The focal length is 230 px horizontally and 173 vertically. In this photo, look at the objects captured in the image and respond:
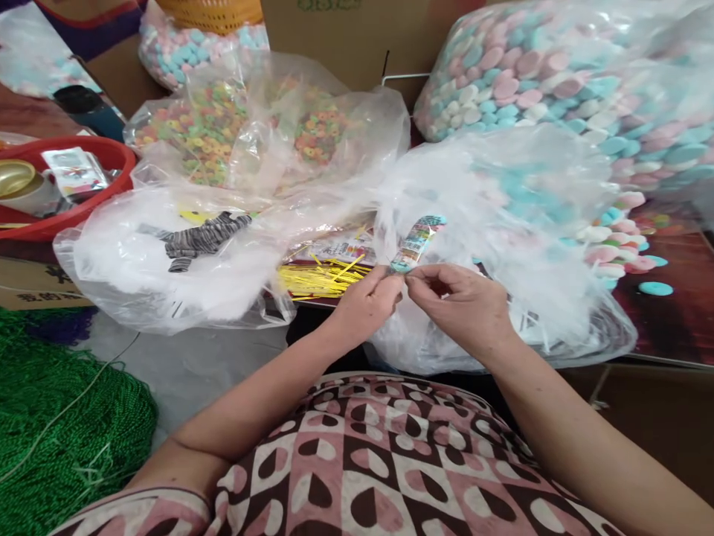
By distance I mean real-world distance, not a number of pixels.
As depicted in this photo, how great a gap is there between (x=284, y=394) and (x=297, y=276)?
0.621ft

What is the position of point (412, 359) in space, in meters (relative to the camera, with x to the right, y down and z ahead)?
(0.065, 0.149, 0.305)

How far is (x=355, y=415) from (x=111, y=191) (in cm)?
49.2

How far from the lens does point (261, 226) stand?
0.30m

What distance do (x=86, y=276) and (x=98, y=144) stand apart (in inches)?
13.53

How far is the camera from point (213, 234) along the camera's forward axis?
0.28 m

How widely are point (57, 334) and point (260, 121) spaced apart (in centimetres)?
133.0

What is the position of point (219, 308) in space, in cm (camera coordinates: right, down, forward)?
(-17.7, 6.8, 27.2)

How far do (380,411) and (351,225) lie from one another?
0.34 metres

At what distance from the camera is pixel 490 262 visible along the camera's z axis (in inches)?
12.74

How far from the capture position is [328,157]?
449 millimetres

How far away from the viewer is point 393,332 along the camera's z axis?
300mm

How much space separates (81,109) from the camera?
1.147 ft

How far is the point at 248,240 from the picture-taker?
0.946 feet

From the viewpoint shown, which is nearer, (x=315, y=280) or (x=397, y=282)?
(x=397, y=282)

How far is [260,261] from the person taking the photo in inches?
11.14

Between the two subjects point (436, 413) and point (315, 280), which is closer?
point (436, 413)

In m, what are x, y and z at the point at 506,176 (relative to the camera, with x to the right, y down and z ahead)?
(0.160, -0.134, 0.289)

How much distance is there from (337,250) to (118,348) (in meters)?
1.12

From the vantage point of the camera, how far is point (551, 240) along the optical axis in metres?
0.32
